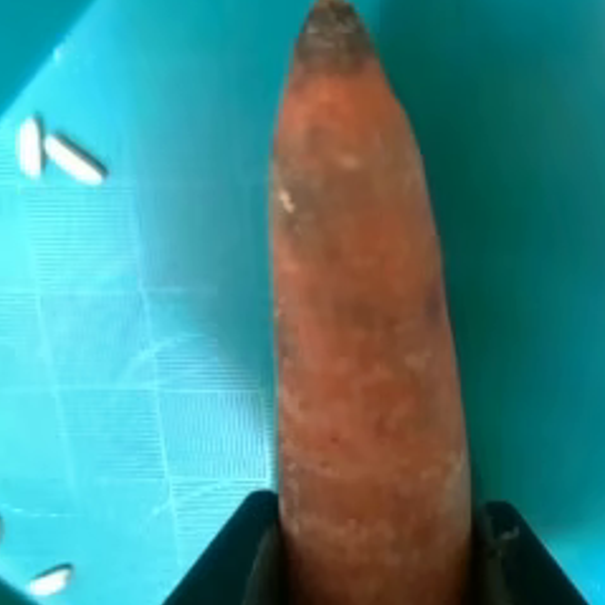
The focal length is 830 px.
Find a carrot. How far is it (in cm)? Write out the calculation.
Location: (370, 408)
Opposite edges: (276, 351), (451, 344)
Size in the image = √((451 - 276)² + (351 - 344)²) = 175 px
Physical size ≈ 1.7 cm
Depth = focal length · physical size / size in the image = 830 · 1.7 / 175 = 8.1 cm
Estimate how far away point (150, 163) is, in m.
0.089
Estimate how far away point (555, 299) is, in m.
0.092
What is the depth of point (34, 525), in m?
0.106
